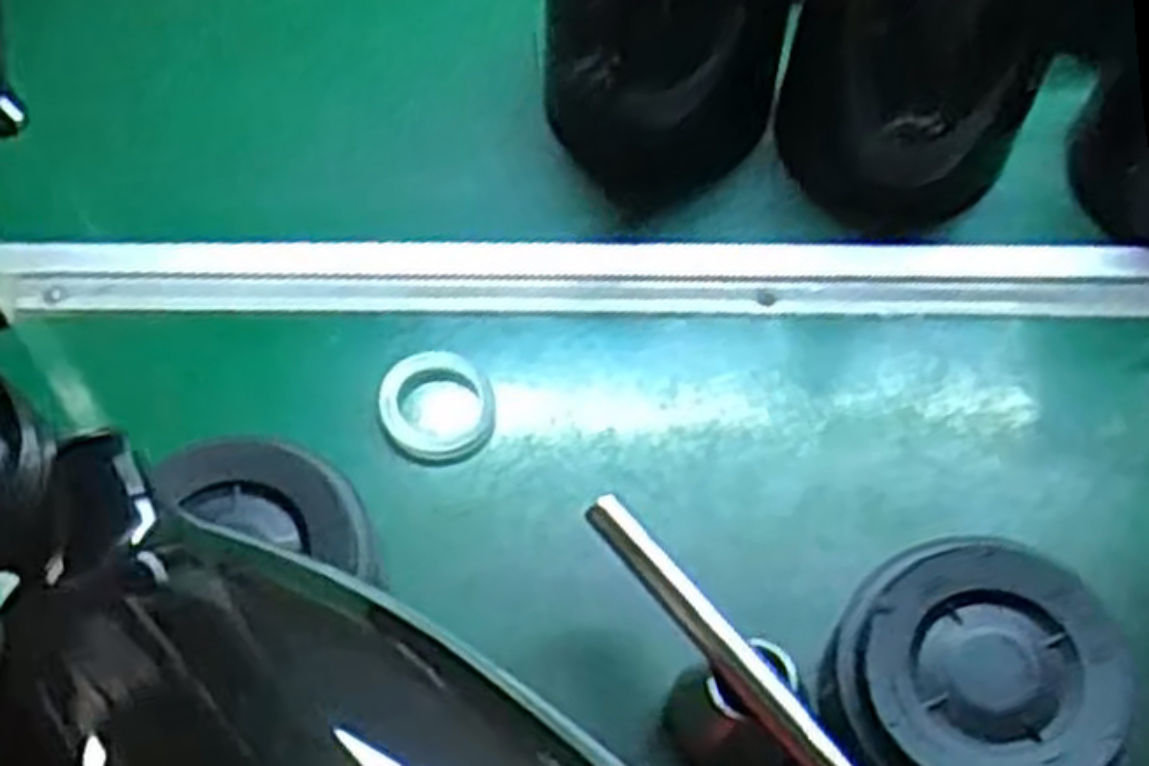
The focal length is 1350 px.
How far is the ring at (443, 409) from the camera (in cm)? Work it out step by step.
Opposite edges: (376, 409), (496, 409)
Actual size ≈ 6.0 cm
Size in the image = 496 − 376 = 120 px
Depth = focal length × actual size / size in the image = 1350 × 6.0 / 120 = 67.5 cm
